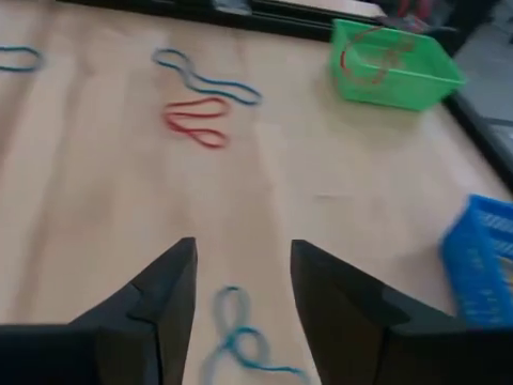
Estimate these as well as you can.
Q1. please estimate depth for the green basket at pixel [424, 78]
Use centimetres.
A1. 42 centimeters

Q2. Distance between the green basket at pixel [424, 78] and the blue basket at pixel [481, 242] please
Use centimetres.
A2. 24 centimeters

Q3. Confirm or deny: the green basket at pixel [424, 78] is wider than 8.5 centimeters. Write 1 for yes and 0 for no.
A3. 1

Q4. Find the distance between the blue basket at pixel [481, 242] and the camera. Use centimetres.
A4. 27 centimeters

